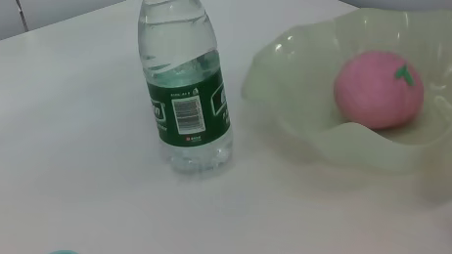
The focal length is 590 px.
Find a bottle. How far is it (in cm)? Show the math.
Location: (179, 59)
Edges: (143, 66), (216, 51)
Apparent span = √((216 - 143)² + (66 - 51)²) = 75 px
Physical span ≈ 5.7 cm
Distance from the camera = focal length · physical span / apparent span = 590 · 5.7 / 75 = 44.8 cm
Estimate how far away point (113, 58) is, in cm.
72.9
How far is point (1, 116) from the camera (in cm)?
64.4
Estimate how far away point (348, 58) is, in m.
0.552
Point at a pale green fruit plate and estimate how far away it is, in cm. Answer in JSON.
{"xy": [293, 73], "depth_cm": 53.6}
